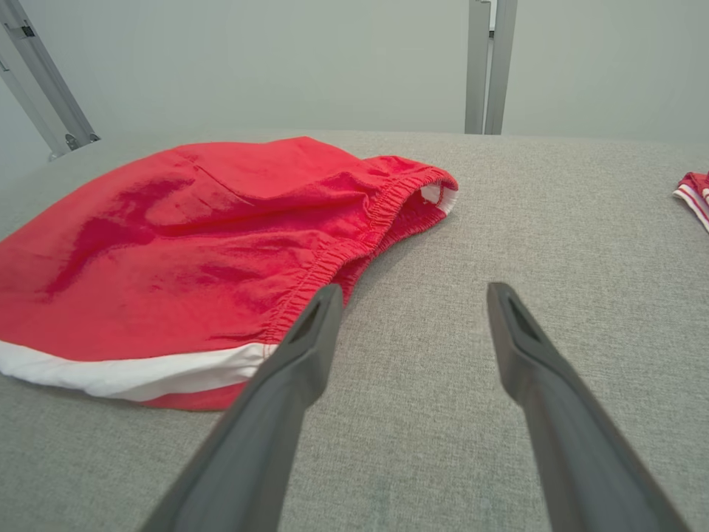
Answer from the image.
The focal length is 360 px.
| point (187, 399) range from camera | 0.218m. |
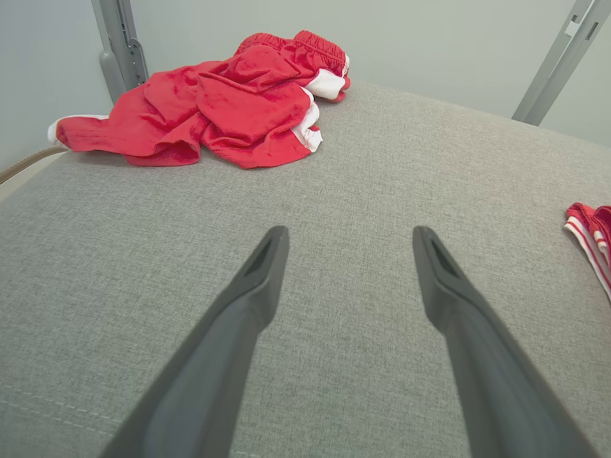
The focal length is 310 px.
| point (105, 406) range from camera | 0.167m. |
